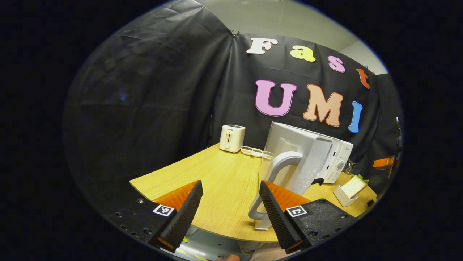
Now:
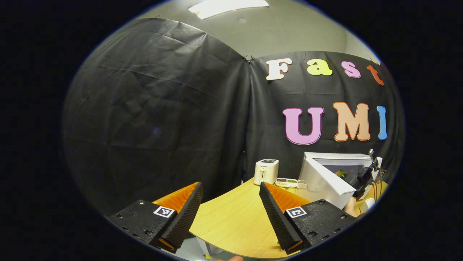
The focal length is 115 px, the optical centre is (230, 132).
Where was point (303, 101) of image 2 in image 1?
[278, 76]
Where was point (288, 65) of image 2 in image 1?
[273, 44]
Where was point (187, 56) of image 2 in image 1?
[176, 22]
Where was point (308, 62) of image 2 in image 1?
[293, 46]
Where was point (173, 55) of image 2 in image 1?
[163, 21]
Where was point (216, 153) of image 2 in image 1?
[183, 113]
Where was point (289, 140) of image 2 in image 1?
[258, 109]
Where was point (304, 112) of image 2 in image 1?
[277, 86]
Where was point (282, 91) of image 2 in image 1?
[259, 64]
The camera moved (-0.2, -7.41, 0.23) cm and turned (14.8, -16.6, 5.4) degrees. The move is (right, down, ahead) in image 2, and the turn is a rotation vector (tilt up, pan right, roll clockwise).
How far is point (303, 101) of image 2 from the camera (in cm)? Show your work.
Match in image 1: (278, 76)
Lens distortion: too large to triangulate
Depth ~ 68.9 cm
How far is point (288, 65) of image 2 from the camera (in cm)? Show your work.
Match in image 1: (273, 44)
Lens distortion: too large to triangulate
Depth ~ 78.6 cm
